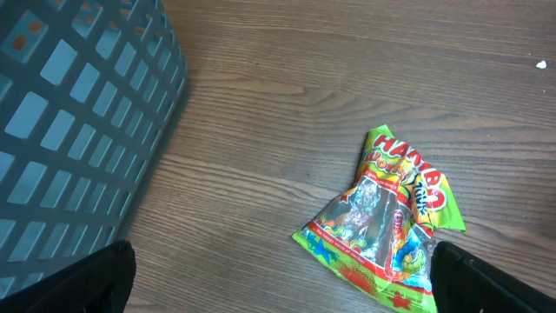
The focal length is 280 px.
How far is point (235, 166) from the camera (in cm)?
33.8
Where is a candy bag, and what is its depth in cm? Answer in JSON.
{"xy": [367, 235], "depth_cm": 26.5}
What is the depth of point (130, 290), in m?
0.09
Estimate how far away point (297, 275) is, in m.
0.29
